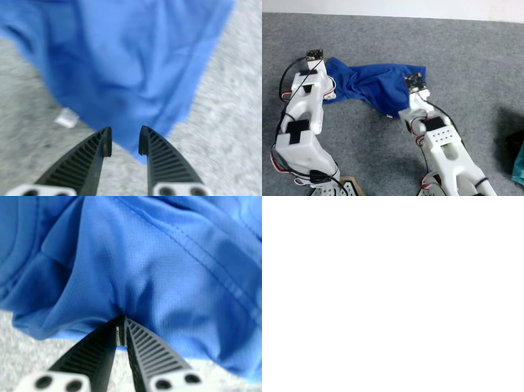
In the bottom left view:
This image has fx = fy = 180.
The blue shirt at (163, 277) is at a depth of 112 millimetres.
From the lens, the spot at pixel (15, 311) is about 115 millimetres away.
The direct distance between the blue shirt at (163, 277) and the spot at pixel (124, 328) works out to 40 millimetres.
The z-distance from the camera to the spot at pixel (196, 323) is 117 millimetres.
The spot at pixel (72, 257) sits 112 millimetres from the camera.
The segment joining the spot at pixel (106, 224) and the spot at pixel (165, 275) has a length of 45 millimetres.
The depth at the spot at pixel (165, 275) is 112 millimetres.
